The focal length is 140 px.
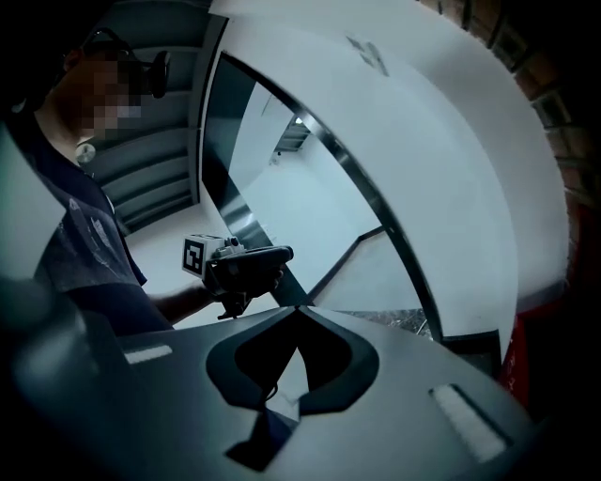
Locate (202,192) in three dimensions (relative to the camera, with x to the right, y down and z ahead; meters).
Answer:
(-1.693, -0.792, 2.159)

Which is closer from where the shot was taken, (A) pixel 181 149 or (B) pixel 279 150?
(A) pixel 181 149

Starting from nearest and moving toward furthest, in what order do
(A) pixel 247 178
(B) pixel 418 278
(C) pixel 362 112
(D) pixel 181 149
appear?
1. (C) pixel 362 112
2. (B) pixel 418 278
3. (D) pixel 181 149
4. (A) pixel 247 178

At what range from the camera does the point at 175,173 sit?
1721 mm

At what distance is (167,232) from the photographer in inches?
82.88

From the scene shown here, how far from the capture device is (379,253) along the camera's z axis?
96.53 inches

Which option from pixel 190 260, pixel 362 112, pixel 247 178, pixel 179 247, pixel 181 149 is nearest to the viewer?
pixel 190 260

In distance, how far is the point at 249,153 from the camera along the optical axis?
215.3cm

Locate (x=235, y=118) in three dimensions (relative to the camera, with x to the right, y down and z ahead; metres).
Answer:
(-0.755, -1.402, 1.315)

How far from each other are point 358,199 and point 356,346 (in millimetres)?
3966

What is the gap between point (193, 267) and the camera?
20.3 centimetres

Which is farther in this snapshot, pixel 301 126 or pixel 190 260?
pixel 301 126

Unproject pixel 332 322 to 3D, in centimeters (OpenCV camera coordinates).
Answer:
(2.0, 5.2, 7.7)

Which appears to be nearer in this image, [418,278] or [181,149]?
[418,278]

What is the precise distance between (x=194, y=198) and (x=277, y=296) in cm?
246.9

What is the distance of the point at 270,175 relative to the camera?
3143 mm

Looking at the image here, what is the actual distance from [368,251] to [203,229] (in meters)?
3.437

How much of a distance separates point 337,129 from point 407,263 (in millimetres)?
612

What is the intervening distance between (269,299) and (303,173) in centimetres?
336.8

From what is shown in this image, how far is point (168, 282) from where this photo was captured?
6.052 ft

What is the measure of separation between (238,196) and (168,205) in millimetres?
1576

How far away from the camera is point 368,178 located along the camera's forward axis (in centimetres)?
48.7

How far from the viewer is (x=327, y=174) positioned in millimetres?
3849
